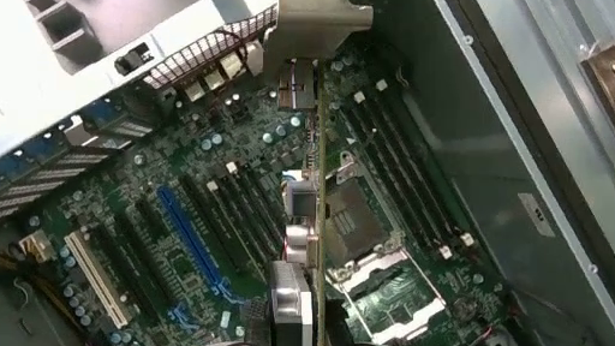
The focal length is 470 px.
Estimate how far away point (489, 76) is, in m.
0.245
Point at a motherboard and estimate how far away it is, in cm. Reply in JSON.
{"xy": [160, 244], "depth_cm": 39.2}
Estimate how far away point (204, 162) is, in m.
0.392
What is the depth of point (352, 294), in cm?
39.0
